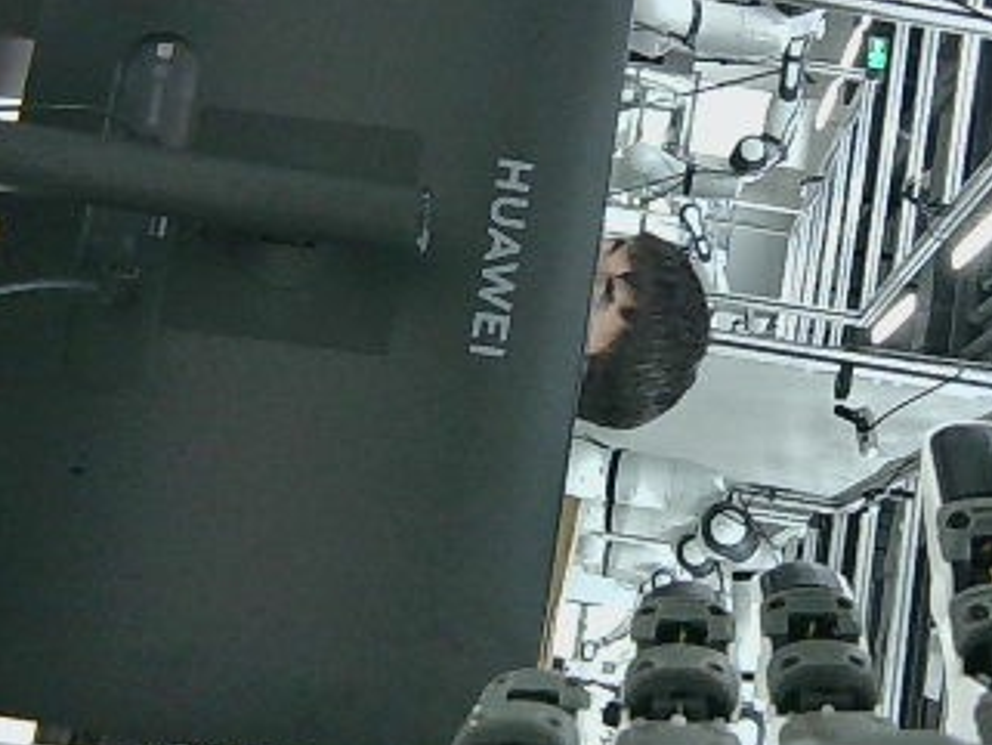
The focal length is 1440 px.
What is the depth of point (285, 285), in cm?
74.2
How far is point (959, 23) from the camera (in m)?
2.46
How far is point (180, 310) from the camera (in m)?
0.74
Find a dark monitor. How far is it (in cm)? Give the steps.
Position in the image: (248, 508)
Opposite edges: (3, 222), (584, 307)
Size in pixels = √((584 − 3)² + (307 − 222)²) = 587 px
True size ≈ 31.1 cm
Depth = focal length × true size ÷ size in pixels = 1440 × 31.1 ÷ 587 = 76.3 cm
